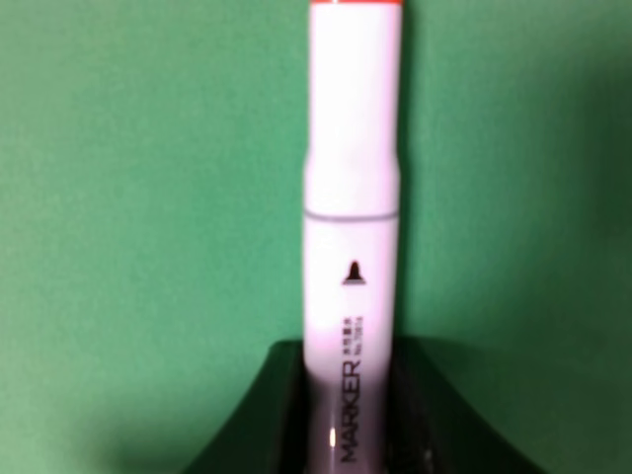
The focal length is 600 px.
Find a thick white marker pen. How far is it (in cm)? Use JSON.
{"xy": [352, 170], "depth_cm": 9.5}
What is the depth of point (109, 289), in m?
0.120
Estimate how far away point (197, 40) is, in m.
0.106
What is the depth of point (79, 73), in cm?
10.9
